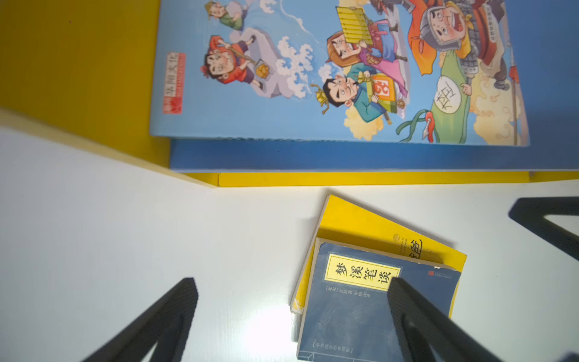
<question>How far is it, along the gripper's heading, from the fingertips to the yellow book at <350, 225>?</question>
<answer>14.9 centimetres</answer>
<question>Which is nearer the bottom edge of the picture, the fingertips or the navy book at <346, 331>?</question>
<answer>The navy book at <346, 331></answer>
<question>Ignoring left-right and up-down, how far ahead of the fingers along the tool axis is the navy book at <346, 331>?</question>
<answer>7.5 centimetres</answer>
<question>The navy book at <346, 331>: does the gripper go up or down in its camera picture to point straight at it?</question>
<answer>Down</answer>
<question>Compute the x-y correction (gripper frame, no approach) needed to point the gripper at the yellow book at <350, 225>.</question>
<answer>Right: 8.0 centimetres, then down: 9.0 centimetres</answer>
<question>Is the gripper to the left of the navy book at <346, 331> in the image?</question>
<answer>Yes</answer>
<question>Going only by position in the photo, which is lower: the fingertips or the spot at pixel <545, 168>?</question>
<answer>The fingertips</answer>
